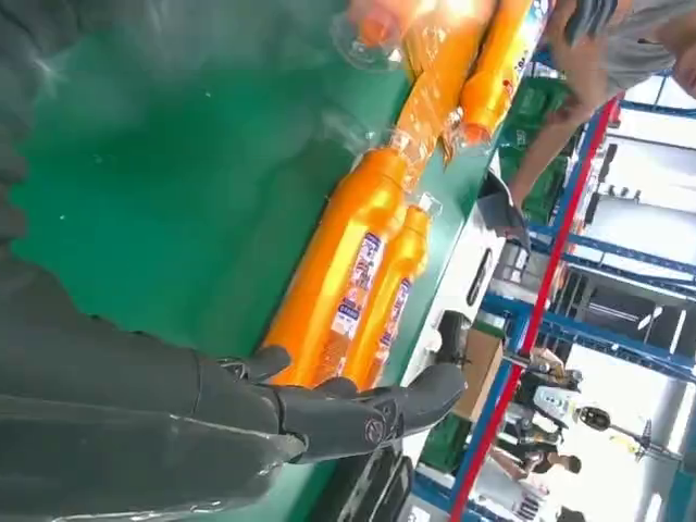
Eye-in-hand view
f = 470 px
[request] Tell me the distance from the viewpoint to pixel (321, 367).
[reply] 16.7 in
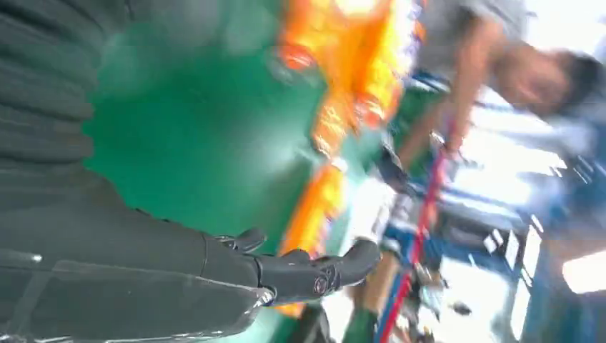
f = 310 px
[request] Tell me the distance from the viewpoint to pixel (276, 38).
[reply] 15.8 in
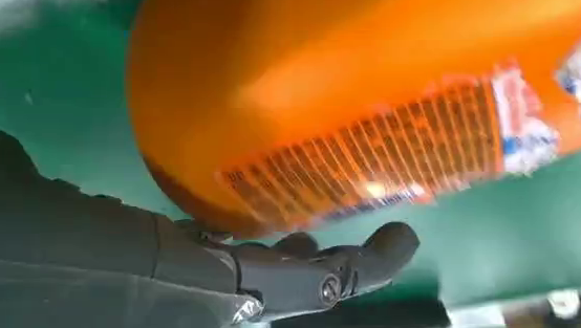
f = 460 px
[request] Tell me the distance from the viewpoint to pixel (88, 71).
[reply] 6.8 in
